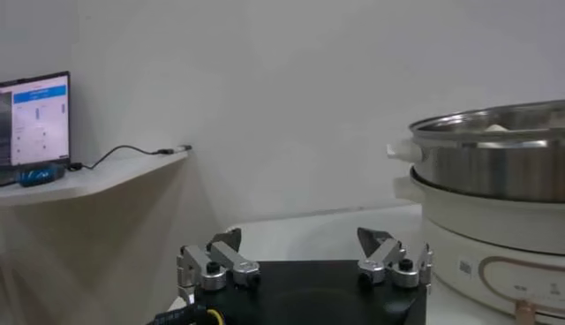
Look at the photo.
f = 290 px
Give the range difference of pixel x=39, y=70 relative to the steamer at pixel x=494, y=162. Report lengths in cm. -> 48.3
At what distance from the camera does pixel x=124, y=15 appear (cm)? -> 71.8
Tell me how far into the scene pixel x=218, y=162 sits, measured from the camera. Report lengths in cm. -> 75.7
